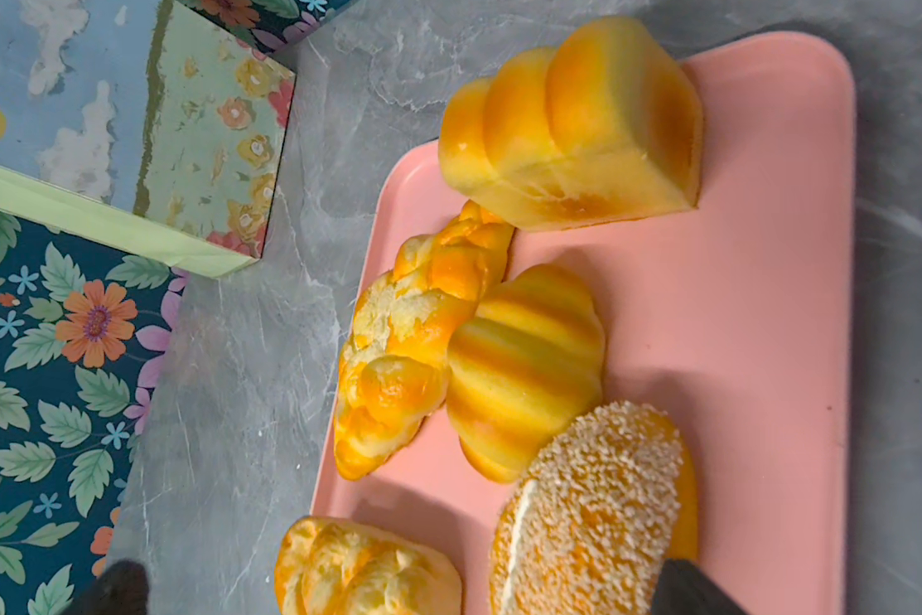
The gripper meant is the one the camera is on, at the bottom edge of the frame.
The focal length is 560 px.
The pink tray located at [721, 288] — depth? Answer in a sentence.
The distance between the lens and the pink tray located at [721, 288] is 21 centimeters.
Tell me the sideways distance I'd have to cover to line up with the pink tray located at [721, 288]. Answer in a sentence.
Compared with the fingertips, the pink tray located at [721, 288] sits off to the side by 13 centimeters to the right.
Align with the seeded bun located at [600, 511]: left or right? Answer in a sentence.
Relative to my fingers, the seeded bun located at [600, 511] is on my right.
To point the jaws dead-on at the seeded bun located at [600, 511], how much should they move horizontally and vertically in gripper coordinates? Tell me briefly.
You'd move 7 centimeters to the right and 6 centimeters down.
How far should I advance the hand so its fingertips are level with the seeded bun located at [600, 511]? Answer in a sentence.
The seeded bun located at [600, 511] lies ahead of the gripper tips, along the gripper axis, by 6 centimeters.
